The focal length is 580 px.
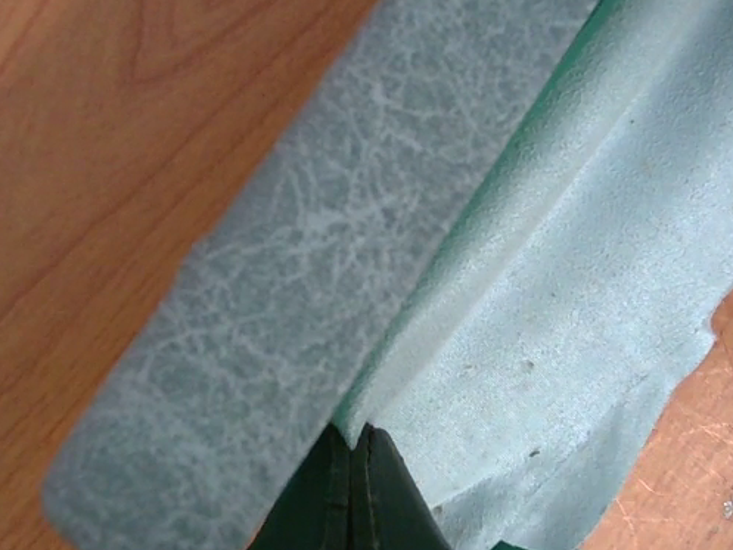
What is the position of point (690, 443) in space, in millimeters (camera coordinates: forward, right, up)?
(138, 75, -39)

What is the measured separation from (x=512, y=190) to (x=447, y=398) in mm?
41

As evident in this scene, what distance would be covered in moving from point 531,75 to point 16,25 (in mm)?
113

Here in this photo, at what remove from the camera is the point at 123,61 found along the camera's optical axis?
0.418 ft

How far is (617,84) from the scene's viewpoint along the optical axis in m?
0.113

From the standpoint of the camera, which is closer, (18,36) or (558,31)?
(558,31)

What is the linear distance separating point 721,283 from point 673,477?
46 millimetres

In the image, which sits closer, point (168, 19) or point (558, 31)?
point (558, 31)

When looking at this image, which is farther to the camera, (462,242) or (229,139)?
(229,139)

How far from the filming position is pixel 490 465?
0.116 m

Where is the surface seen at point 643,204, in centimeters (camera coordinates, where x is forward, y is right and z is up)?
(11.8, 5.6, 1.4)

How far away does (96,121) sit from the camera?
126 mm

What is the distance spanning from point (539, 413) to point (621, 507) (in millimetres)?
39

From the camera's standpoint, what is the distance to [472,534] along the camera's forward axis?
0.392 ft

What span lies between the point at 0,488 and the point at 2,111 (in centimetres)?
8.2

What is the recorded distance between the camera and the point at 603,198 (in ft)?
0.377

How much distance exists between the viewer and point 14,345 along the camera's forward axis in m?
0.120

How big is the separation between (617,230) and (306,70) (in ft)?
0.251

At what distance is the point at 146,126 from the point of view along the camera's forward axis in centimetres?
12.7

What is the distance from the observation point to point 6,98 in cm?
12.3

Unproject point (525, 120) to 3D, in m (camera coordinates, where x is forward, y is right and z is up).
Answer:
(0.108, 0.030, 0.029)
